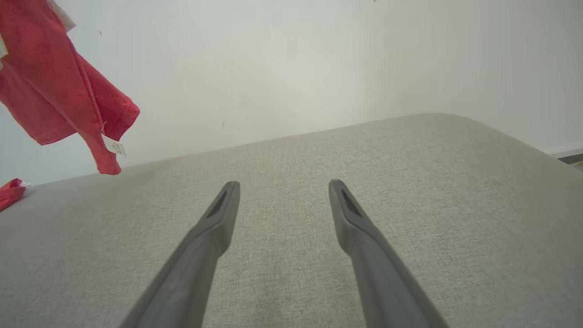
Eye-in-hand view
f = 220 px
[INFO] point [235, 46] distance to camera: 0.477 meters
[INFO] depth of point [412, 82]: 0.535 meters
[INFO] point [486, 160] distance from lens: 0.264 meters
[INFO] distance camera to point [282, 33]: 0.470 meters
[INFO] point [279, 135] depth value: 0.582 meters
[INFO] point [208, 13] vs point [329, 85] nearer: point [208, 13]
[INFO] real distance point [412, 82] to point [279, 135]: 0.351 meters
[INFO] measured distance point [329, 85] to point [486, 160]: 0.352 meters
